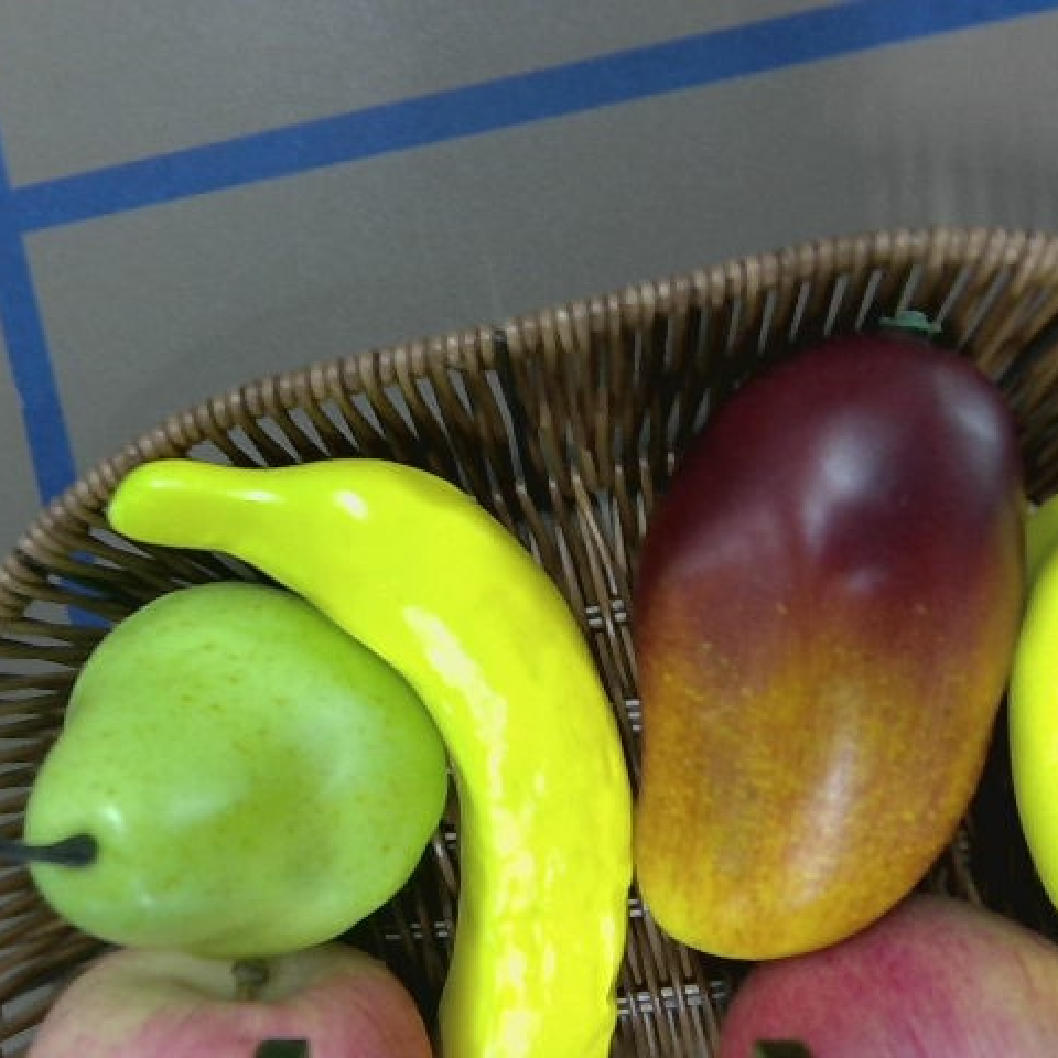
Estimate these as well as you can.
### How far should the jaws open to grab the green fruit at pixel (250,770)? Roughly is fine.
It measures about 7 cm.

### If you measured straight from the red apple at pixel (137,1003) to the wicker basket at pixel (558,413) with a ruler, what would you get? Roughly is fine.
Around 14 cm.

